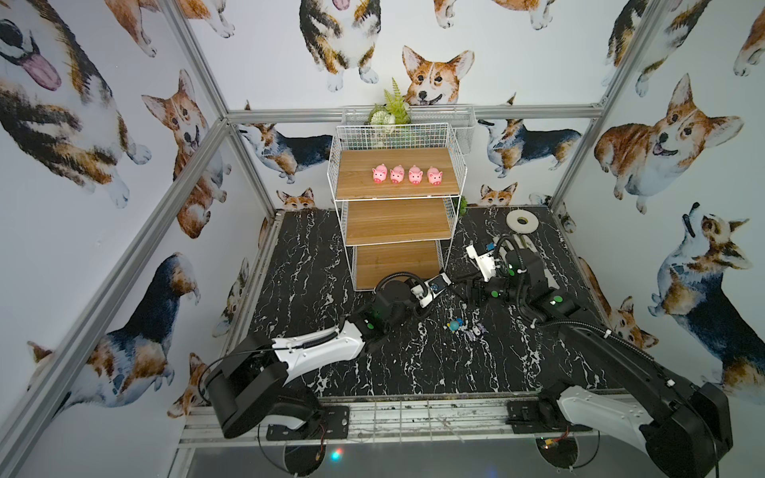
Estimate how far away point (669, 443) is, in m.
0.41
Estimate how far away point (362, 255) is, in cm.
108.2
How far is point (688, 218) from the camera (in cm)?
70.5
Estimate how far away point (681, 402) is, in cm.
40.9
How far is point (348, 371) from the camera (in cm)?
83.7
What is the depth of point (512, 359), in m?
0.86
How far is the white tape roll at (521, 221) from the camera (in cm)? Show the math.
Edges: (505, 221), (537, 221)
True size ≈ 12.8 cm
Size in the image = 537 − 505 = 32 px
Focal length ≈ 300 px
Depth = focal length × true size / size in the image = 300 × 12.8 / 32 = 120.0 cm
